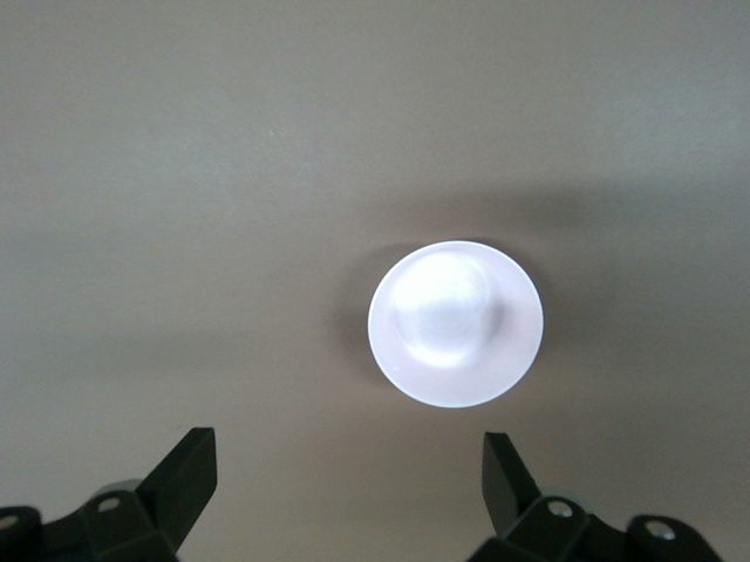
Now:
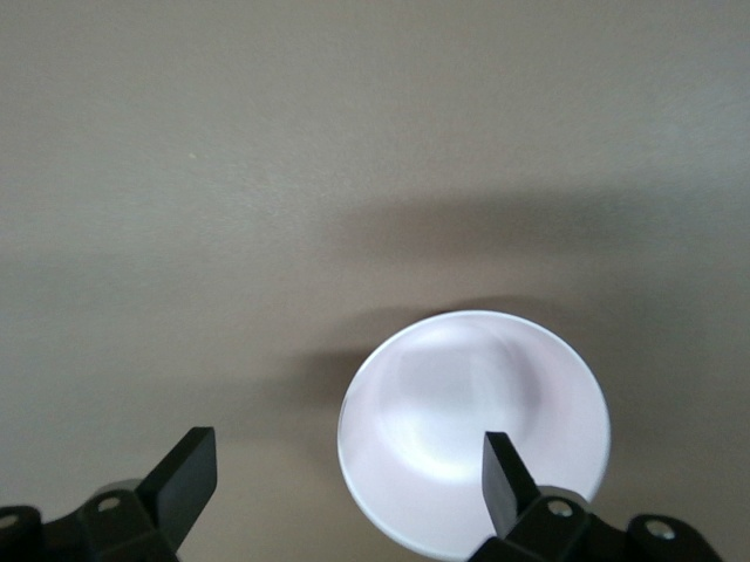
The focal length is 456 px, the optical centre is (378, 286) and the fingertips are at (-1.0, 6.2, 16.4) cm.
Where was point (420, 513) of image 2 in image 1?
[423, 383]
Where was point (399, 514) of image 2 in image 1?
[409, 382]
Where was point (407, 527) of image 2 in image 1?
[415, 389]
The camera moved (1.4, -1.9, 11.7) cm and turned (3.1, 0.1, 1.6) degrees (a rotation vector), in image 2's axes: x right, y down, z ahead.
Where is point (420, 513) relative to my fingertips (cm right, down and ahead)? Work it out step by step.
Same point in image 1: (423, 383)
Lens distortion: small
Corrected for the turn = (423, 383) rotated by (-3.1, -0.1, -1.6) degrees = (426, 408)
Parallax in y = 408 - 513 = -105 px
Pixels from centre = 408 - 286 = 122 px
Depth = (focal length · move down - pixels from centre · move ahead) / parallax = (456 · (-1.9) - 122 · 11.7) / (-105) = (-866.4 - 1427.4) / (-105) = -2293.8 / (-105) = 21.8 cm
Right of the camera = (x - centre x) · depth / focal length = (420 - 378) · 21.8 / 456 = 2.0 cm
Down from the camera = (y - centre y) · depth / focal length = (513 - 286) · 21.8 / 456 = 10.9 cm
From the fingertips = (right, down, depth) - fingertips = (2.0, 10.9, 21.8) - (-1.0, 6.2, 16.4) = (3.0, 4.7, 5.4) cm
Between the fingers? no
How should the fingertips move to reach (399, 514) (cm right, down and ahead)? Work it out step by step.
Same point in image 1: (409, 382)
Lens distortion: small
Corrected for the turn = (409, 382) rotated by (-3.1, -0.1, -1.6) degrees = (412, 407)
Parallax in y = 407 - 514 = -107 px
Pixels from centre = 407 - 286 = 121 px
Depth = (focal length · move down - pixels from centre · move ahead) / parallax = (456 · (-1.9) - 121 · 11.7) / (-107) = (-866.4 - 1415.7) / (-107) = -2282.1 / (-107) = 21.3 cm
Right of the camera = (x - centre x) · depth / focal length = (399 - 378) · 21.3 / 456 = 1.0 cm
Down from the camera = (y - centre y) · depth / focal length = (514 - 286) · 21.3 / 456 = 10.7 cm
From the fingertips = (right, down, depth) - fingertips = (1.0, 10.7, 21.3) - (-1.0, 6.2, 16.4) = (2.0, 4.5, 4.9) cm
Between the fingers? no
